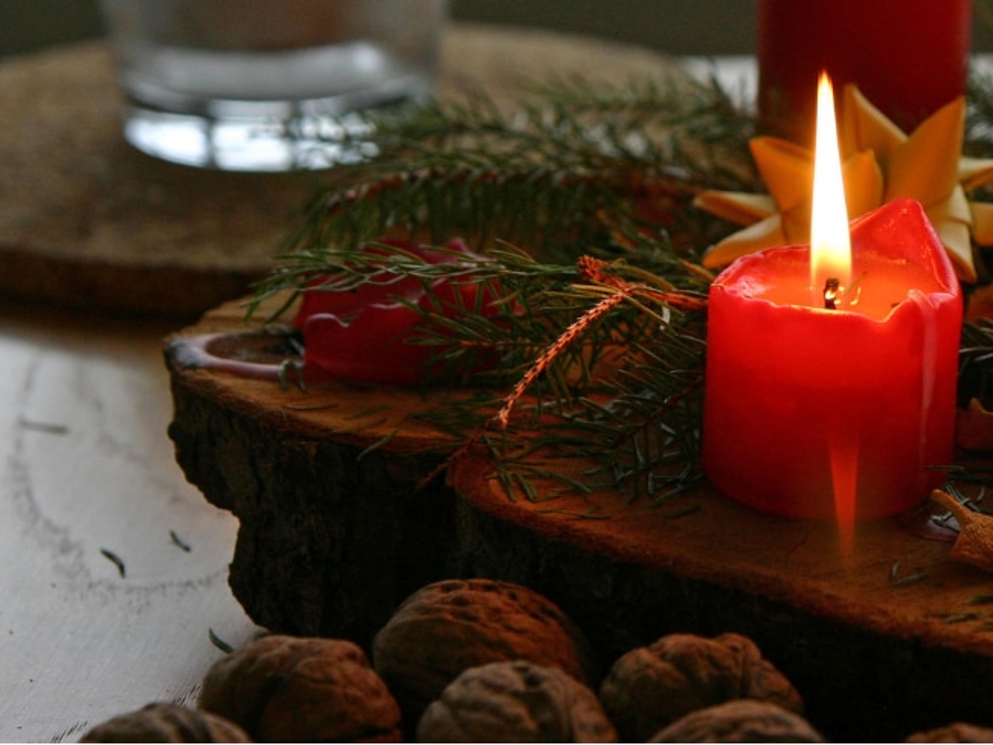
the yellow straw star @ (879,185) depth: 0.614 metres
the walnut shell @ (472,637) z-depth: 0.523 metres
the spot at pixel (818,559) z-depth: 0.539 metres
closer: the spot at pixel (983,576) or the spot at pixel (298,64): the spot at pixel (983,576)
